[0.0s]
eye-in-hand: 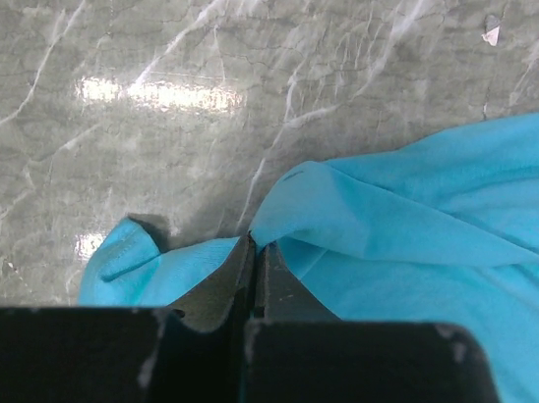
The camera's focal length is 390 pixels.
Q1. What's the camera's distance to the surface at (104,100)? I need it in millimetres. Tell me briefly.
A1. It's about 200 mm away.

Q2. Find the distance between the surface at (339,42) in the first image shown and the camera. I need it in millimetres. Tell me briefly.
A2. Roughly 201 mm from the viewpoint.

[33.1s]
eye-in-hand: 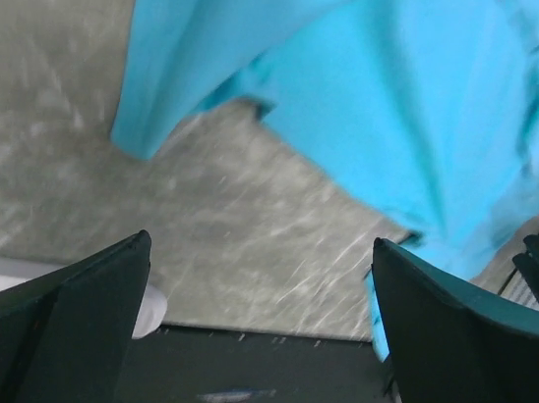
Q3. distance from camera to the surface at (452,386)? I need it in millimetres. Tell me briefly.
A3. Around 81 mm.

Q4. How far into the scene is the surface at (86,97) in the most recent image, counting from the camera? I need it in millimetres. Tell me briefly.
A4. 196 mm.

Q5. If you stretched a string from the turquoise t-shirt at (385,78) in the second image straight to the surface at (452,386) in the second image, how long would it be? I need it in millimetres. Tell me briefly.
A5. I'd say 254 mm.

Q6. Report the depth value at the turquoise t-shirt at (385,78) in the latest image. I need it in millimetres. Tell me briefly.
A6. Roughly 291 mm from the viewpoint.

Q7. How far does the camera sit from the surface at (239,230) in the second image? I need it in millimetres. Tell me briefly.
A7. The surface at (239,230) in the second image sits about 286 mm away.

